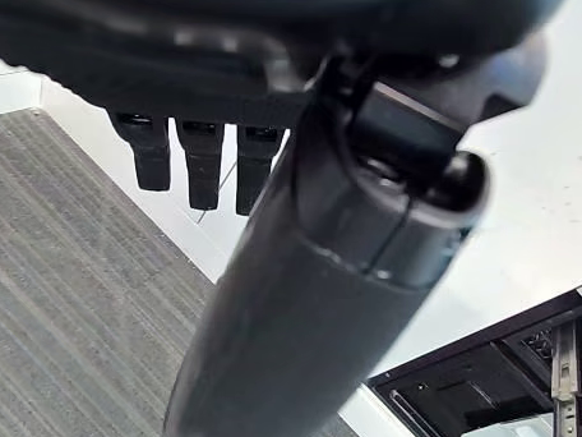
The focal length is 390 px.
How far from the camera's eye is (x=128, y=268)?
0.72m

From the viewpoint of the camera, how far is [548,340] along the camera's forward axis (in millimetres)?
494

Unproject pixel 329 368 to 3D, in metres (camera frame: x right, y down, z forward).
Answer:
(0.006, 0.024, 0.063)

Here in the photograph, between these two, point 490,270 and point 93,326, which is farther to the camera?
point 93,326

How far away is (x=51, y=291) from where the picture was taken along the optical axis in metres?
0.62

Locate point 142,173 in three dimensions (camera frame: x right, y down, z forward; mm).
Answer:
(-53, -16, 135)

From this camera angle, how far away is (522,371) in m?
0.53

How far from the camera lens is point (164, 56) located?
5.1 centimetres

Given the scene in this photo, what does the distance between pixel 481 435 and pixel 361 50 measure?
28.91 inches

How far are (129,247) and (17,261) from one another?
0.607 feet

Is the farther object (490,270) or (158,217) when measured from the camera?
(158,217)

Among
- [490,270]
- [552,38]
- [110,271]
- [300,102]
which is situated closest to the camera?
[300,102]

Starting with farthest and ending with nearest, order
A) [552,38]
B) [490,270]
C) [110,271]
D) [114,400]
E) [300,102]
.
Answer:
[110,271], [114,400], [490,270], [552,38], [300,102]

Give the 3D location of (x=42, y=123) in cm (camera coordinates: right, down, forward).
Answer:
(-53.1, -20.3, 80.1)

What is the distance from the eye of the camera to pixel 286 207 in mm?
55

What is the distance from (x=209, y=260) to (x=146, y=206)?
0.18 metres

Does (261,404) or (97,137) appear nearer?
(261,404)

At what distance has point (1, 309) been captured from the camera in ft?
1.88

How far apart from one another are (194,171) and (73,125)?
0.82 m

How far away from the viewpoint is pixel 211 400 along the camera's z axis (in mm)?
68

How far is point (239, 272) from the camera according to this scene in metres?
0.06

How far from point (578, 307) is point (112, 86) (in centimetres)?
55.1
